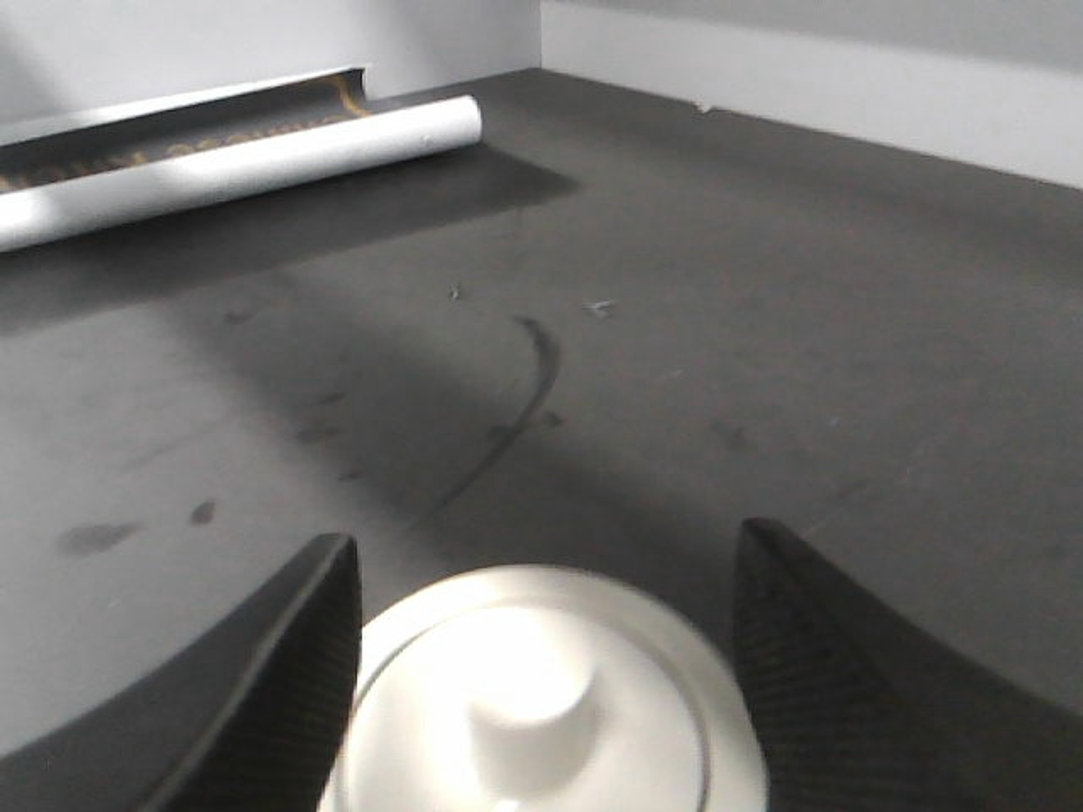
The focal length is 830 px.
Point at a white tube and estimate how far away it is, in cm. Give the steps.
Location: (61, 210)
Edge pixels: (232, 145), (243, 195)
Size in pixels = √((243 - 232)² + (195 - 145)²) = 51 px
Physical size ≈ 3.4 cm
Depth = focal length × physical size / size in pixels = 830 × 3.4 / 51 = 55.3 cm
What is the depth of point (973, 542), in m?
0.301
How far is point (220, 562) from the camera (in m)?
0.298
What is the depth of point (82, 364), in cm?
41.6
